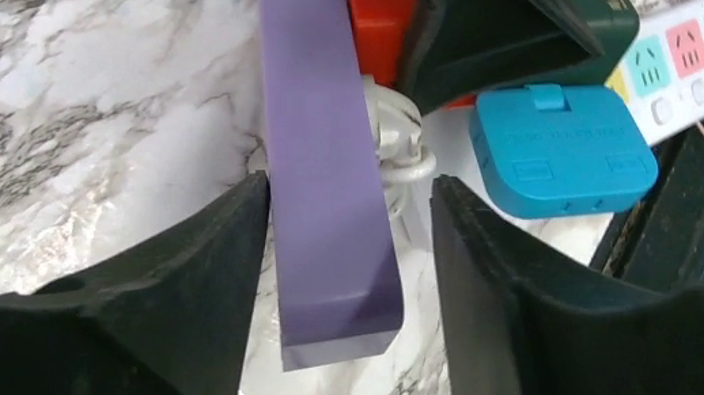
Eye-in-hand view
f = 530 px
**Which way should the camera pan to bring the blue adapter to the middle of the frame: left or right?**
right

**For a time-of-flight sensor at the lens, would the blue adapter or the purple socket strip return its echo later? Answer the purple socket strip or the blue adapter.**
the blue adapter

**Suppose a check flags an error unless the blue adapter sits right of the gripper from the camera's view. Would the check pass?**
yes

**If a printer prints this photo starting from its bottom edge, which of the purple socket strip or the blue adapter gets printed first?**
the purple socket strip

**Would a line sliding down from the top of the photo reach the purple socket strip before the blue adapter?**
no

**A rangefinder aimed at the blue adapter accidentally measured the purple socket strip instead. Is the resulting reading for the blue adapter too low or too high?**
too low

